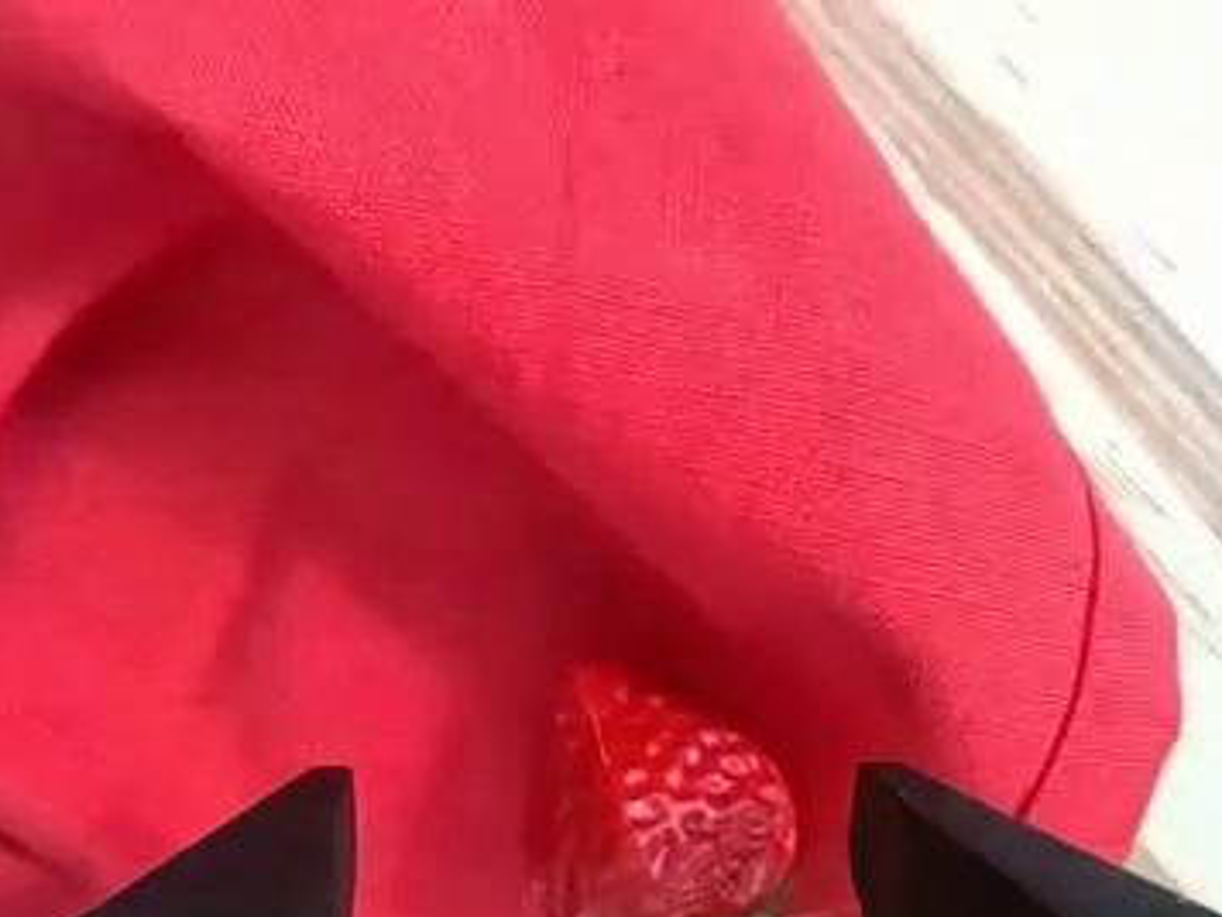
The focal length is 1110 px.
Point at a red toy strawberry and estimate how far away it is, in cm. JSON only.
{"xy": [664, 843], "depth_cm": 11.2}
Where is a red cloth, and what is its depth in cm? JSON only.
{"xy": [90, 389], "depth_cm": 13.2}
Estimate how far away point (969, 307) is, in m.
0.10
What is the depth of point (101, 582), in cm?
14.0
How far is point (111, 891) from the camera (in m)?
0.15
